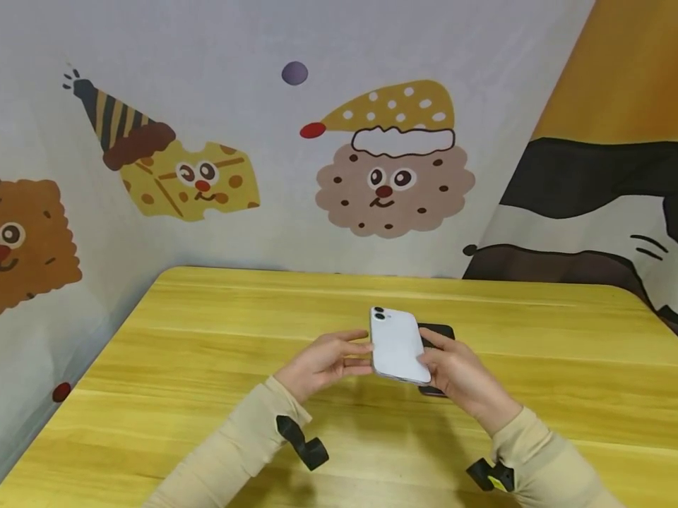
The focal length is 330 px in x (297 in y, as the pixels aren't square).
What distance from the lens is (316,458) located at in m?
0.349

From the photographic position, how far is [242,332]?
59.5cm

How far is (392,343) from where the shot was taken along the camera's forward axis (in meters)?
0.454

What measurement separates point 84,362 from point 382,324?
0.553 meters

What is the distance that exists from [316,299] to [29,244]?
1.582ft

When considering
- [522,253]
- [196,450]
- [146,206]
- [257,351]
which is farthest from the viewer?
[522,253]

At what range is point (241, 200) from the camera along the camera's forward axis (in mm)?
643

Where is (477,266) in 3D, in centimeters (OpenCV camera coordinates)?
(29.4, 3.0, 74.6)

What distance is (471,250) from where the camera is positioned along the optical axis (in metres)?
0.706

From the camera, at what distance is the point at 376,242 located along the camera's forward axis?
0.692 metres

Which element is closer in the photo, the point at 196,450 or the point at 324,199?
the point at 196,450

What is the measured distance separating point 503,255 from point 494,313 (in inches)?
5.79

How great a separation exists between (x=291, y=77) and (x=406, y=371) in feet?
1.532

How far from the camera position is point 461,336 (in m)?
0.617

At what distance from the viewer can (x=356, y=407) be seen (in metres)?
0.499

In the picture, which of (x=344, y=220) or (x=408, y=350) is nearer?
(x=408, y=350)

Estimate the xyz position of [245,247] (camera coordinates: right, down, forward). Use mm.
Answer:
(-211, -15, 726)

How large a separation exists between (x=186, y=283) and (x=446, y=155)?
590 millimetres

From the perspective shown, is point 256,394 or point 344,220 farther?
point 344,220

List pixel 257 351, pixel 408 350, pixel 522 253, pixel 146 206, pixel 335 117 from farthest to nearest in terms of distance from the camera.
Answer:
pixel 522 253 → pixel 146 206 → pixel 257 351 → pixel 335 117 → pixel 408 350

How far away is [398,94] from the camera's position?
19.22 inches

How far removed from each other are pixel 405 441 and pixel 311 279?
37.7 cm

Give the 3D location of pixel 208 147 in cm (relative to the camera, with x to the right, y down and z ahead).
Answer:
(-23.1, -20.9, 56.7)
